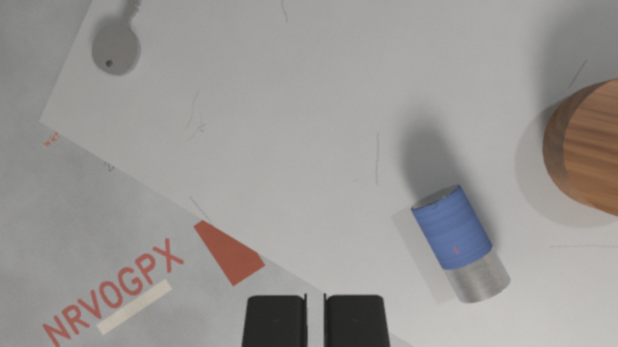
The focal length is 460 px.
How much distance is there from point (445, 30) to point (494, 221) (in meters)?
0.097

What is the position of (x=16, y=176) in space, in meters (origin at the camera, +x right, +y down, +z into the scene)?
(-0.172, 0.002, 0.272)

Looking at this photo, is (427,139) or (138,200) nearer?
(427,139)

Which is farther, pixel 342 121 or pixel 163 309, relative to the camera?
pixel 163 309

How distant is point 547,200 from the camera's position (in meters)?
0.225

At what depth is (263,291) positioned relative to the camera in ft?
0.829

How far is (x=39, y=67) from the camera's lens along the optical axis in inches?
10.40

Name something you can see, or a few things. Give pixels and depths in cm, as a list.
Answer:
- battery [461,245]: 20.8 cm
- key [118,44]: 25.1 cm

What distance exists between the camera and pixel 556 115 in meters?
0.215

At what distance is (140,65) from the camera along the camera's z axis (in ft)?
0.831

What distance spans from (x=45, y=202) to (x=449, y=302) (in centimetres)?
23.4

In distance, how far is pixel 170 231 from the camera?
259 millimetres

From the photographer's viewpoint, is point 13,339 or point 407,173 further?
point 13,339

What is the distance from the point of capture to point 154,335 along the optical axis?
26.6 cm

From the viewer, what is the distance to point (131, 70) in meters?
0.254

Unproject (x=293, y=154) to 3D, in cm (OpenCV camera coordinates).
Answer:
(-0.8, -1.0, 24.3)

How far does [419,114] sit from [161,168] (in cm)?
14.2

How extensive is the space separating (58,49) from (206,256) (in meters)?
0.144
